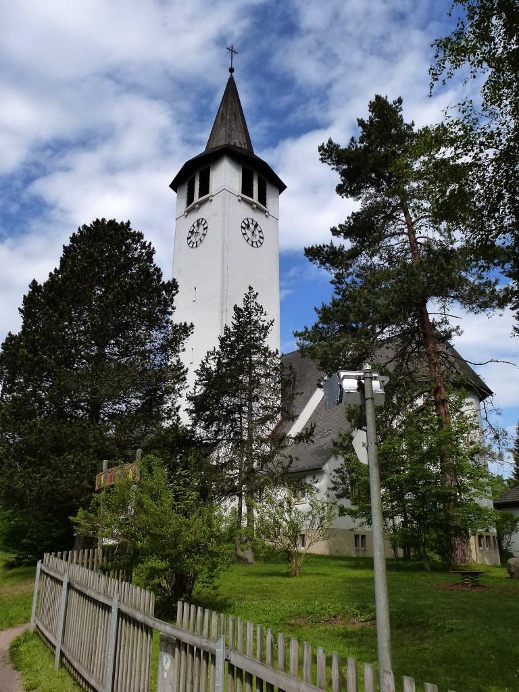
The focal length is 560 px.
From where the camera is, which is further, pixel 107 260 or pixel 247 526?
pixel 107 260

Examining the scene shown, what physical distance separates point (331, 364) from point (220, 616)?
15.8 meters

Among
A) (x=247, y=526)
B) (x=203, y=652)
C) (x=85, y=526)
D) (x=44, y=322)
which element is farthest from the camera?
(x=44, y=322)

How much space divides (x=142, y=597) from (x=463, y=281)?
51.0 feet

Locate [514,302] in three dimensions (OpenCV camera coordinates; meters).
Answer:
(5.90, -1.01, 13.02)

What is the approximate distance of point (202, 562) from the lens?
10.1m

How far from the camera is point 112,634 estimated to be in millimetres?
6621

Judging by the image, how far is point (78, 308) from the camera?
72.0ft

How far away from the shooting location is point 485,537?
1192 inches

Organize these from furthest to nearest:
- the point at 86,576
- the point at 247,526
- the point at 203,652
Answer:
the point at 247,526 → the point at 86,576 → the point at 203,652

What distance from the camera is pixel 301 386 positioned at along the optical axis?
35531 mm

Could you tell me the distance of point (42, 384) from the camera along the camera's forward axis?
2052cm

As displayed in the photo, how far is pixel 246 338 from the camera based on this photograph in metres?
25.3

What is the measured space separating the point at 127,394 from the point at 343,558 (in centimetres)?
1245

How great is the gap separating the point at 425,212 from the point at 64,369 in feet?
43.2

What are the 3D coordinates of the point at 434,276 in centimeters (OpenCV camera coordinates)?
(575, -227, 1844)

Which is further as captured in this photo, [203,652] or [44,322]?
[44,322]

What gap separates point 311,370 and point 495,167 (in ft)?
90.5

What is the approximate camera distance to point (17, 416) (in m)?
19.9

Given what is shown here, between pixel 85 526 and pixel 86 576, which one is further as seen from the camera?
pixel 85 526

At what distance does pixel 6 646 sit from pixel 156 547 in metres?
3.23

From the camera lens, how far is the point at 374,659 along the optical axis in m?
7.80

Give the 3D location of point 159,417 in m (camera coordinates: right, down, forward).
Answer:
(-3.93, 2.79, 22.03)
